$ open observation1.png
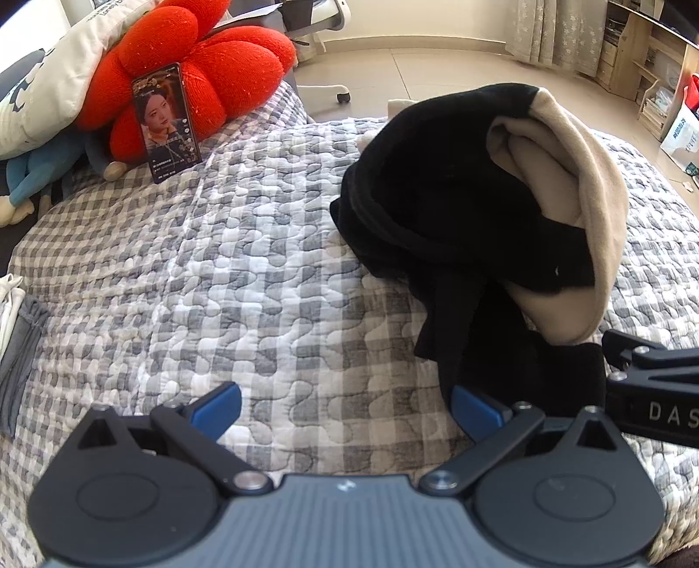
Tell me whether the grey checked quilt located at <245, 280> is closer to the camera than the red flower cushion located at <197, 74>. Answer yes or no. yes
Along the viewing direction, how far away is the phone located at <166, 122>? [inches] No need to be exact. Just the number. 13
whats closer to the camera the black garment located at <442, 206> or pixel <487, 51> black garment located at <442, 206>
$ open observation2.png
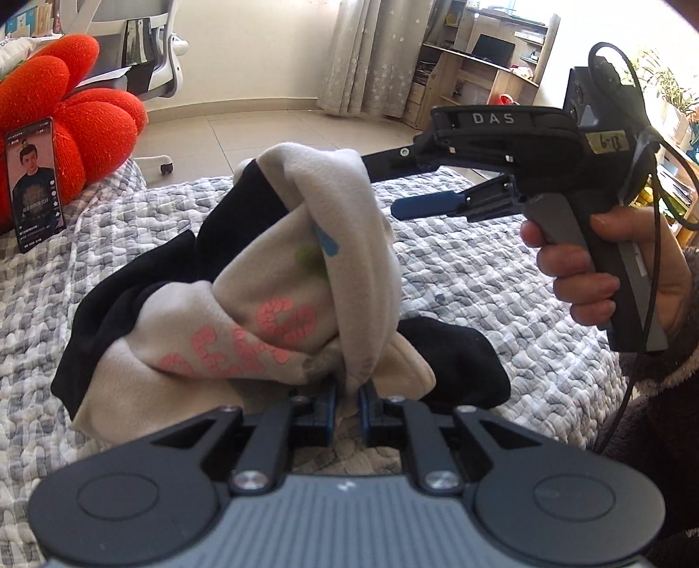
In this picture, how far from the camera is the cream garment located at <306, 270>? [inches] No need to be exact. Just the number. 5
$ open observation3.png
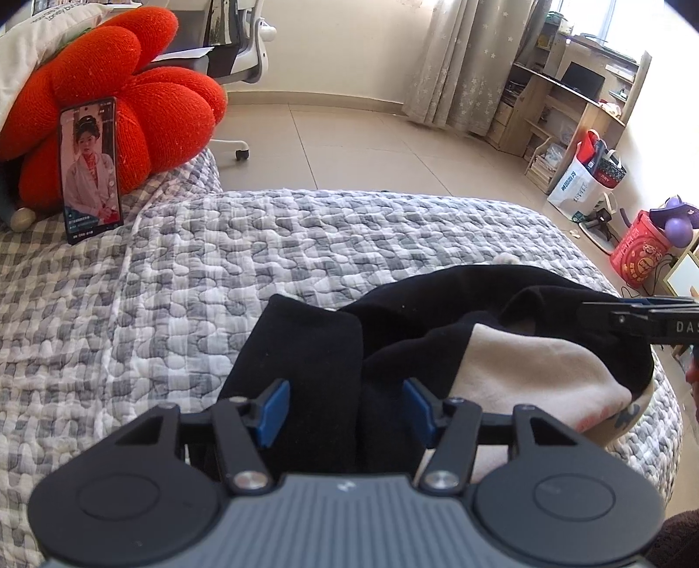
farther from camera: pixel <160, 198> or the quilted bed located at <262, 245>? pixel <160, 198>
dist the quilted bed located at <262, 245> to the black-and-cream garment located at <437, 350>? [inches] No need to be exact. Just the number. 8
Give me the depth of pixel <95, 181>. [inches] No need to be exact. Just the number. 10
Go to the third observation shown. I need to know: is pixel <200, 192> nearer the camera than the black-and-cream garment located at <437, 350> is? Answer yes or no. no
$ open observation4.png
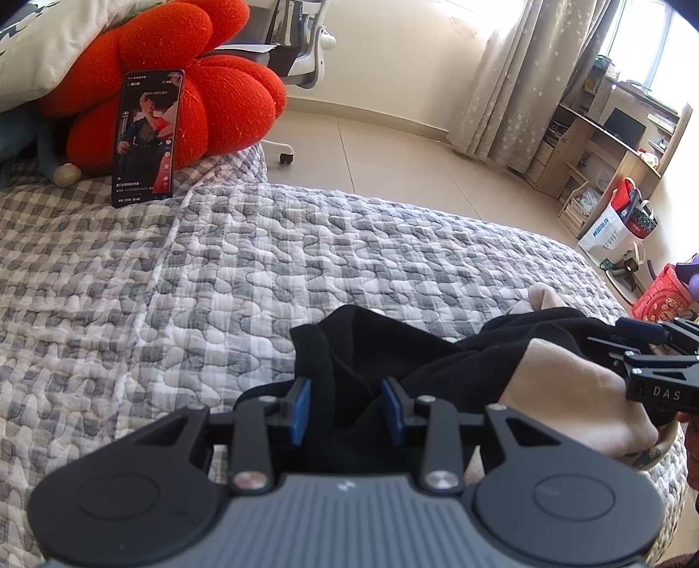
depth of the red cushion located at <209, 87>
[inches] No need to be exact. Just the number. 13
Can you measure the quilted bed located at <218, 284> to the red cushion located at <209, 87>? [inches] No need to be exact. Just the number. 11
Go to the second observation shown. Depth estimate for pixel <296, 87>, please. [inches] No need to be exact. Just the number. 76
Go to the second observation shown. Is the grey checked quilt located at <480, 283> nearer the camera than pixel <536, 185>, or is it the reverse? pixel <536, 185>
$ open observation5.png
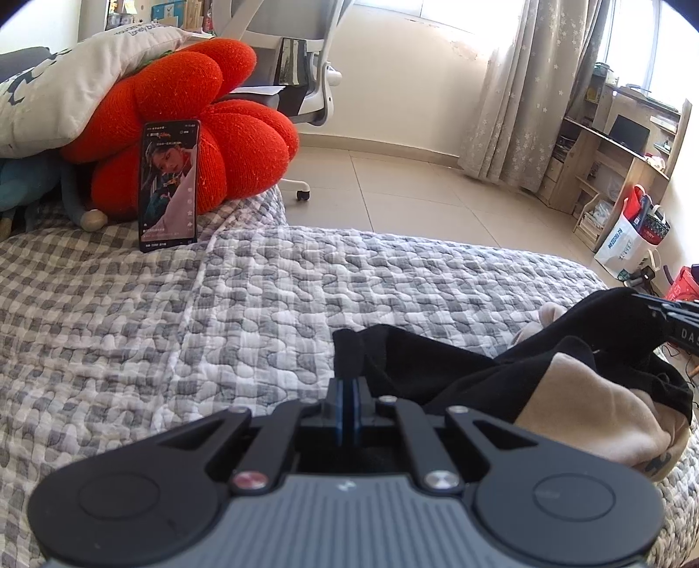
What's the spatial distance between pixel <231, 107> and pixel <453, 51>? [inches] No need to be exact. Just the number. 80
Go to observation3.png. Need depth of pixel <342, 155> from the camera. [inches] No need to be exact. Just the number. 56
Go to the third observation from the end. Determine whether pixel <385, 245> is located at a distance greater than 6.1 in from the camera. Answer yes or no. yes
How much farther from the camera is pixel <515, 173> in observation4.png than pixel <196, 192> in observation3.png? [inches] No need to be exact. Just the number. 67
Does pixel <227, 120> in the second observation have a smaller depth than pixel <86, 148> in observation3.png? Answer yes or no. no
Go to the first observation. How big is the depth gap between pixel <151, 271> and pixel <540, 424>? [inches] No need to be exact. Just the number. 8
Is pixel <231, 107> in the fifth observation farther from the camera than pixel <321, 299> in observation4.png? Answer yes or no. yes
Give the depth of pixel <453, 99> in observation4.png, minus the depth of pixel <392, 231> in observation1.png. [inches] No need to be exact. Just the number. 68
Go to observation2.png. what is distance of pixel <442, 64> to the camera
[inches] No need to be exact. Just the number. 73
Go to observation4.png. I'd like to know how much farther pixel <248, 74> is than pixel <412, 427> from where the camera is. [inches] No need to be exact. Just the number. 11
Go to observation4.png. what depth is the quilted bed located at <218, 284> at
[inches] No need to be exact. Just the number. 10
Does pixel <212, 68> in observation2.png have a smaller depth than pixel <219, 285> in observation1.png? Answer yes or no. no
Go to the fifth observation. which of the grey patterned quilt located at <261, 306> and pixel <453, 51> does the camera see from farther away pixel <453, 51>
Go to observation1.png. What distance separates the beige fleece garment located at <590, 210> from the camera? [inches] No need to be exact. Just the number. 5
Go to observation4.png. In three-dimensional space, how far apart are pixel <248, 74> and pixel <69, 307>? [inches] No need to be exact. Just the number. 15
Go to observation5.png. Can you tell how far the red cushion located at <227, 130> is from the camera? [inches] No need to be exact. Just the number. 15
